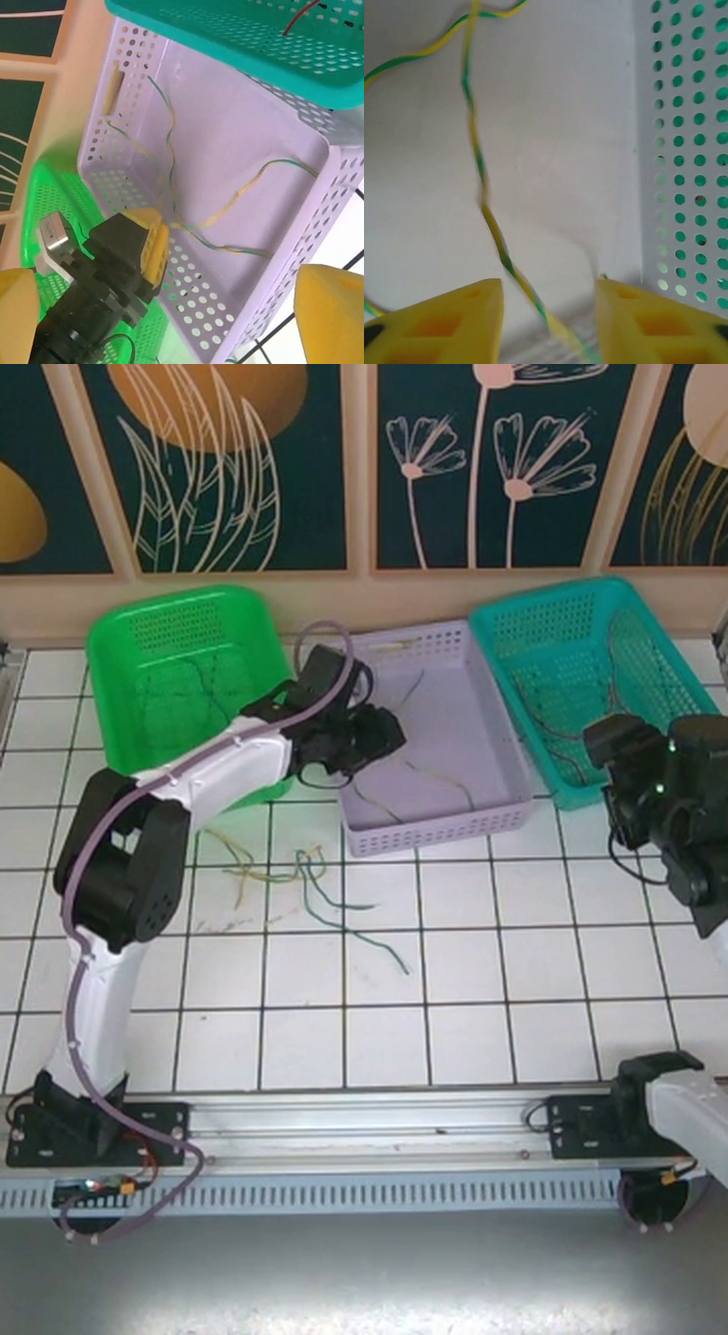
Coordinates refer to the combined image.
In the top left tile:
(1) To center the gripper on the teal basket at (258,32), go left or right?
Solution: Right
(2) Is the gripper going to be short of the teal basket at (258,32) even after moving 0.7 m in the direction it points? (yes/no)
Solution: No
